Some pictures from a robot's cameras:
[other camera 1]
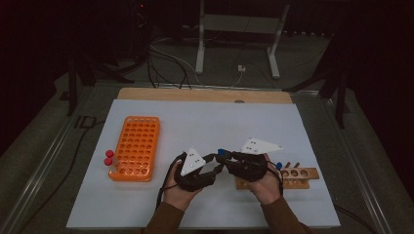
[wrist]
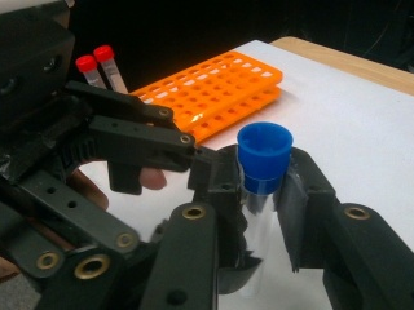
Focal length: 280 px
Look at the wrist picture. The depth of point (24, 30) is 11.4cm.
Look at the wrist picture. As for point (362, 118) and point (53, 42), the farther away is point (362, 118).
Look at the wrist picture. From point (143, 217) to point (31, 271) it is 22.1cm.
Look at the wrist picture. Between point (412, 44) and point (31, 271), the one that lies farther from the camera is point (412, 44).
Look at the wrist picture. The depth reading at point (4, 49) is 10.8cm.
